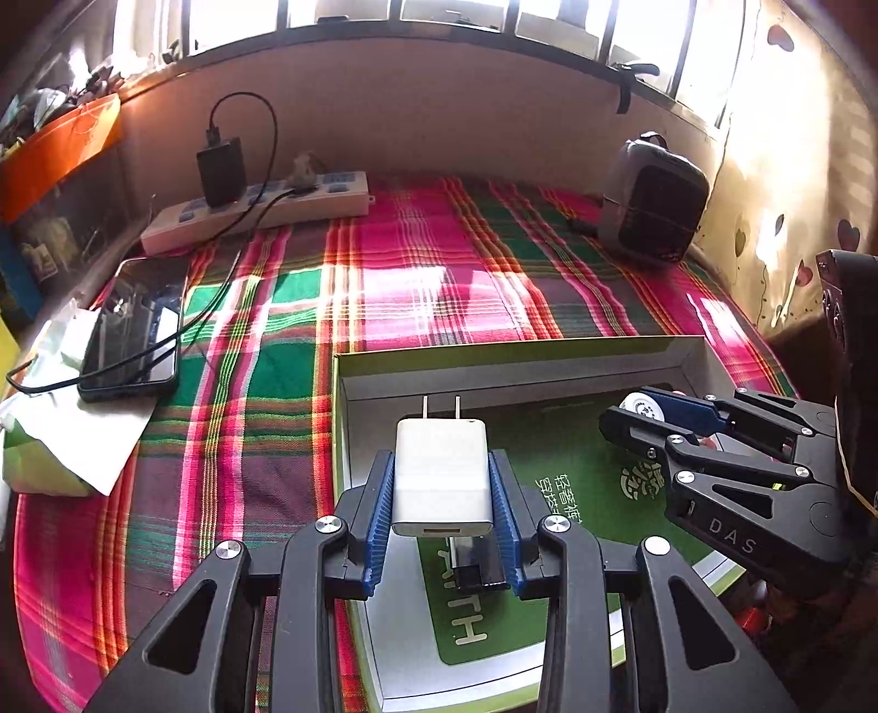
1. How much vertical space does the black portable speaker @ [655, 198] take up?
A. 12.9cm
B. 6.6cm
A
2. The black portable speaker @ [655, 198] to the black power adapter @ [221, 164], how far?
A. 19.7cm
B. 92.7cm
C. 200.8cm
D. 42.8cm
D
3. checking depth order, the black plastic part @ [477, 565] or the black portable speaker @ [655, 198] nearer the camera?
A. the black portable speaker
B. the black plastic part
B
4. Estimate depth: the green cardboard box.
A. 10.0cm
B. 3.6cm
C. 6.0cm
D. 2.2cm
A
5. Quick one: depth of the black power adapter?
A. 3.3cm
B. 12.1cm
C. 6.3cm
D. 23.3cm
D
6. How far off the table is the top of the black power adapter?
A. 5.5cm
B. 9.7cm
B
